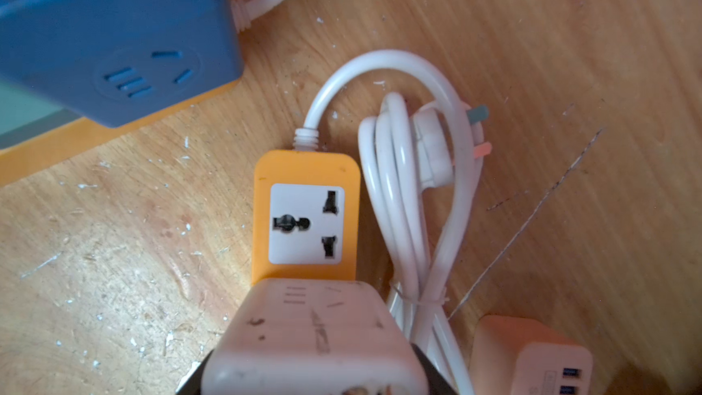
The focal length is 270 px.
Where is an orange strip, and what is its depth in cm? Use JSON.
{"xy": [306, 166], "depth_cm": 12.0}
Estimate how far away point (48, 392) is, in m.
0.140
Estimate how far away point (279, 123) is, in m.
0.149
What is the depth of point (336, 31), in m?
0.150
